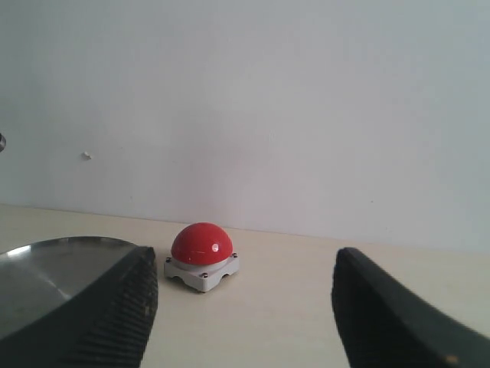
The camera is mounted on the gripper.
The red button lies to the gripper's left.
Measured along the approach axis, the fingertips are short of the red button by 35.8 cm.
